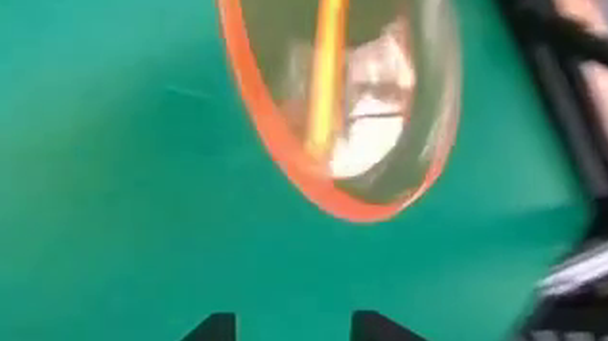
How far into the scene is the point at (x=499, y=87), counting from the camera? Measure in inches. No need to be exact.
approx. 25 in
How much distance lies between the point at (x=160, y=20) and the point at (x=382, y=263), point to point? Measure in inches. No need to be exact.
approx. 10 in
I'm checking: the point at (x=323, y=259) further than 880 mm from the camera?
no
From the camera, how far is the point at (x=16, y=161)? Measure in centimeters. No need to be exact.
approx. 33 cm
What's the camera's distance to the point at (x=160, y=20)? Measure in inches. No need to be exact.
approx. 16 in
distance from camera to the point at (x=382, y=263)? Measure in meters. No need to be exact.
approx. 0.50 m
